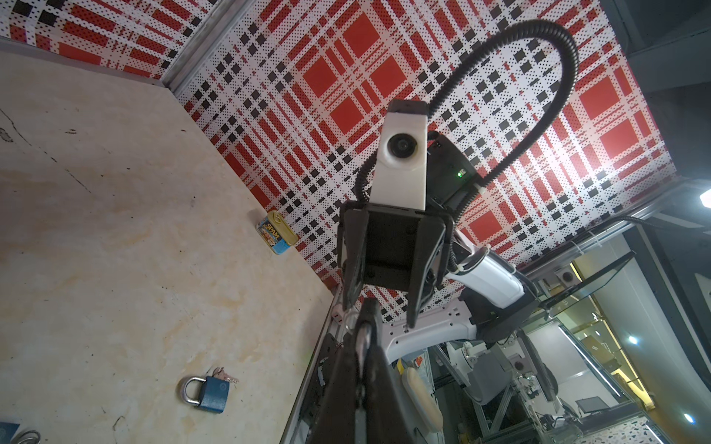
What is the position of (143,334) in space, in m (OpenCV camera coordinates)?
(-0.287, 0.142, 0.329)

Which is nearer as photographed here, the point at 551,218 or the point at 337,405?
the point at 337,405

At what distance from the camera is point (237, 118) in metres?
0.723

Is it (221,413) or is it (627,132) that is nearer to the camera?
(221,413)

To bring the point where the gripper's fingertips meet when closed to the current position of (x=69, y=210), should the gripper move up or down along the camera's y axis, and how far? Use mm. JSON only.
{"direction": "up", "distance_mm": 62}

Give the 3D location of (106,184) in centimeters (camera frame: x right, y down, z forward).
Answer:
(-40.2, -5.1, 39.5)

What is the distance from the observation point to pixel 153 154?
1.644 ft

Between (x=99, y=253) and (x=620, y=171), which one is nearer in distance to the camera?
(x=99, y=253)

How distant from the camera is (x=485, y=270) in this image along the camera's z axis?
38.0 centimetres

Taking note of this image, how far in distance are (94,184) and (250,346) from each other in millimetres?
340

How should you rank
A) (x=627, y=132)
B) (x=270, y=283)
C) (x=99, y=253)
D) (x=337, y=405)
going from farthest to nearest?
(x=627, y=132) → (x=270, y=283) → (x=99, y=253) → (x=337, y=405)

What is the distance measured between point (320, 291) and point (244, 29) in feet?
2.267

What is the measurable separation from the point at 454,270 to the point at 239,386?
370mm

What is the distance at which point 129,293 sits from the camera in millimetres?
341

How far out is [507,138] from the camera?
661 millimetres

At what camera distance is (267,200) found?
78.4 centimetres

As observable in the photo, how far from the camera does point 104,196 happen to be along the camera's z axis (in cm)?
38.3

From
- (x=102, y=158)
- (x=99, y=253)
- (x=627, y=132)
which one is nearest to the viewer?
(x=99, y=253)

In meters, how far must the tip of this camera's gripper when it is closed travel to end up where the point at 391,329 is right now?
0.436

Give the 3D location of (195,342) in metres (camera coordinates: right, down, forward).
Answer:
(-0.249, 0.173, 0.376)

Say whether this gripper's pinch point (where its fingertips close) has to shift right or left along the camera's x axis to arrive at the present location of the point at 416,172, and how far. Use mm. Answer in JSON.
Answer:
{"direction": "right", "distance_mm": 44}

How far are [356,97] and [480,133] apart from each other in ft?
1.122

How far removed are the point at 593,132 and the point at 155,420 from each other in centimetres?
99.6

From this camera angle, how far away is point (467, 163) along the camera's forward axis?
0.258m

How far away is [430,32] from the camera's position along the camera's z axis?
2.015 feet

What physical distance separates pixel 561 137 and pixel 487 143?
18.1 cm

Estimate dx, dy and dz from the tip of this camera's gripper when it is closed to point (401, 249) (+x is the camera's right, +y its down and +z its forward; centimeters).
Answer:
(3.6, -2.6, 12.5)
